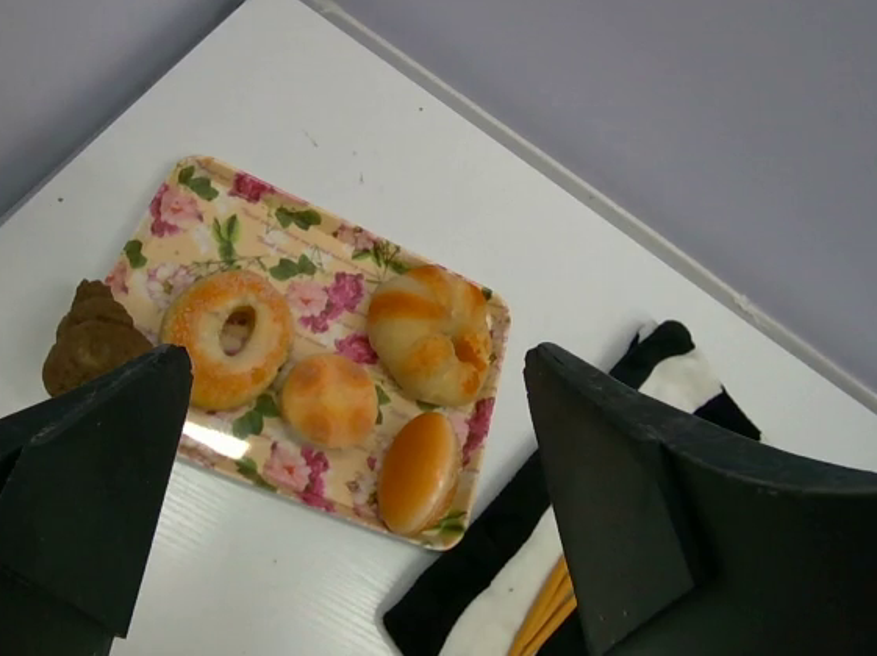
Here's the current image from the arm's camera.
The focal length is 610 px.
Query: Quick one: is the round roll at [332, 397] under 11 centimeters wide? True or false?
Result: true
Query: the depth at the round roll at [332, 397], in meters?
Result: around 0.401 meters
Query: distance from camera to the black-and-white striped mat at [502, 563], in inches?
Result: around 16.9 inches
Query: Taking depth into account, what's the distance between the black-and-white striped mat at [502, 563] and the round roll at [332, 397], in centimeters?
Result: around 17.1 centimeters
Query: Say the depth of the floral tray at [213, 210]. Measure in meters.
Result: around 0.462 meters
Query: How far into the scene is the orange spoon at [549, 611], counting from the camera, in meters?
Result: around 0.430 meters
